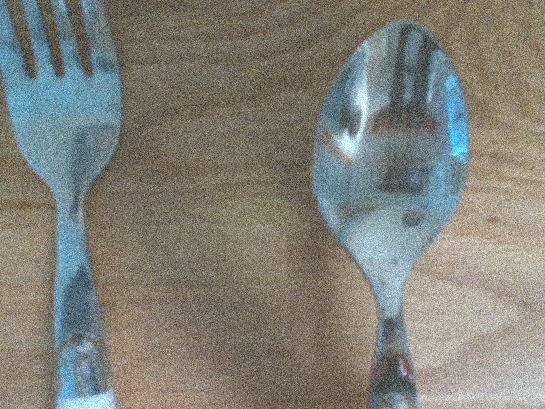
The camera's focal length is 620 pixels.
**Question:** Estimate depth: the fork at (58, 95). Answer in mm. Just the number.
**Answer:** 157

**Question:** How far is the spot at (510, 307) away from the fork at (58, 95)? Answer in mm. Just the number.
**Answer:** 131

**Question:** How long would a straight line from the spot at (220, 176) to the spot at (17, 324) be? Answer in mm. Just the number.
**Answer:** 67

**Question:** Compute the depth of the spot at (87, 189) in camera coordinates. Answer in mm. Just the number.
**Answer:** 158

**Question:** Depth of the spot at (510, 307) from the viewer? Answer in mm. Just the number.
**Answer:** 170

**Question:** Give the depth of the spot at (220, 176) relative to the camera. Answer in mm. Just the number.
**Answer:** 163

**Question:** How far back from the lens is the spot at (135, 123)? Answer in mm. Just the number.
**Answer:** 161

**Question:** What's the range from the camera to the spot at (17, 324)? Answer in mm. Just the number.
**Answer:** 164

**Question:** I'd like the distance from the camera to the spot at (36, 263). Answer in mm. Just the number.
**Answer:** 163

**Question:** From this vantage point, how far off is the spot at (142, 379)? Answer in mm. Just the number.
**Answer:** 167

